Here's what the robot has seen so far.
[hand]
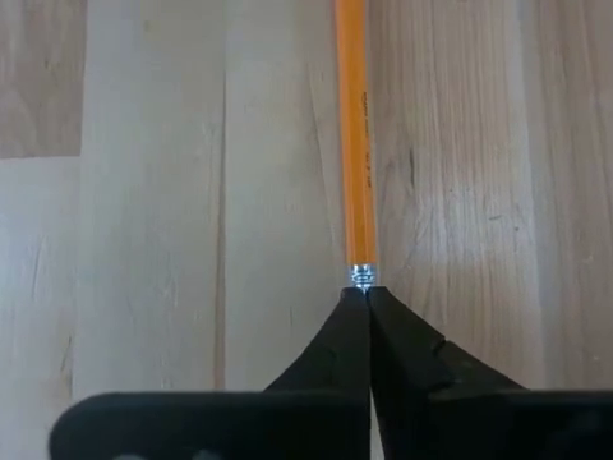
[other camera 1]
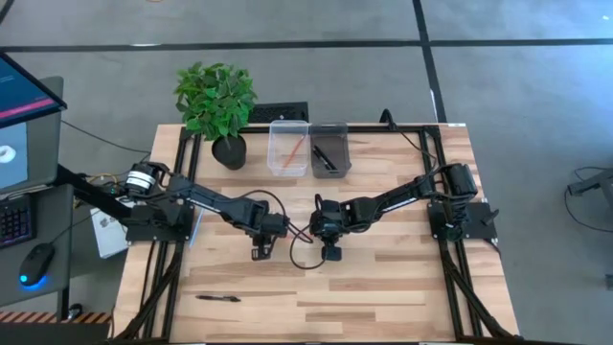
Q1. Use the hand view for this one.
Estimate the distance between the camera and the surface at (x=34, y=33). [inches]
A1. 4.4 inches.

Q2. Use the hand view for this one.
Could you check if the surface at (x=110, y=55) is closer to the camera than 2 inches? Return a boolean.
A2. False

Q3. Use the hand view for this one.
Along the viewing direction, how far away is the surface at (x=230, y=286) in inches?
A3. 3.9 inches.

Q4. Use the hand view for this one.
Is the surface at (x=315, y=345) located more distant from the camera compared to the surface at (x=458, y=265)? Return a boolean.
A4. False

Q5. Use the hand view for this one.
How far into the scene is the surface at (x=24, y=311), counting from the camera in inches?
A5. 4.2 inches.

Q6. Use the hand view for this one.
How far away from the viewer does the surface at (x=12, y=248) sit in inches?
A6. 4.3 inches.

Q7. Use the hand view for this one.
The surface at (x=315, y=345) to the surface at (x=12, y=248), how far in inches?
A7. 3.4 inches.

